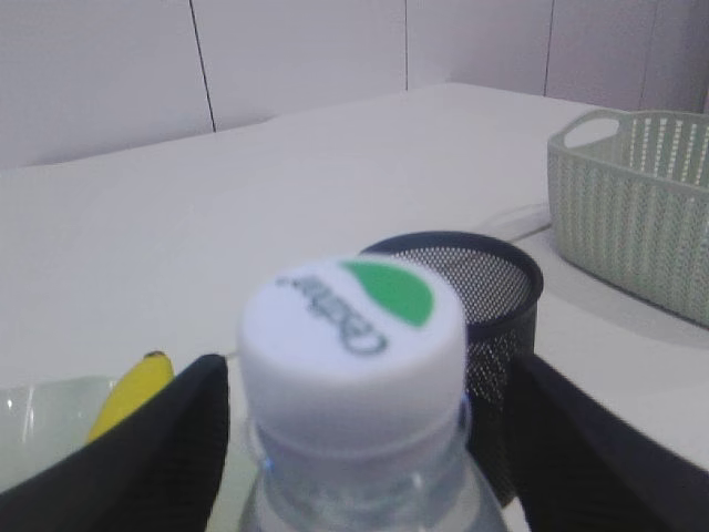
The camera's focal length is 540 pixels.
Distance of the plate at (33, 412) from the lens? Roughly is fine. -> 10 in
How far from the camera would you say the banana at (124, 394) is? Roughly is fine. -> 9 in
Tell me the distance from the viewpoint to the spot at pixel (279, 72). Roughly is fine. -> 37 in
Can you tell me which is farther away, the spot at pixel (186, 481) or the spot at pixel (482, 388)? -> The spot at pixel (482, 388)
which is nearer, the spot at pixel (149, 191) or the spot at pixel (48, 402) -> The spot at pixel (48, 402)
